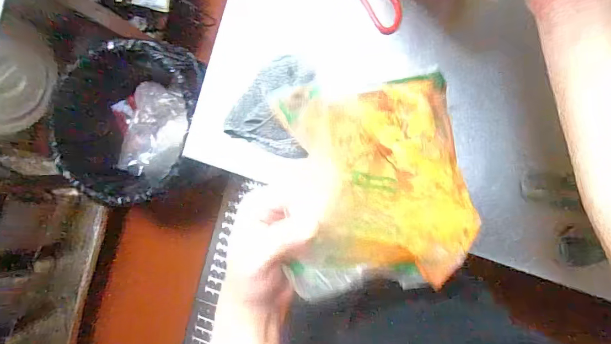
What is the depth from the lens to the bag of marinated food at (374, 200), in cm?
35.6
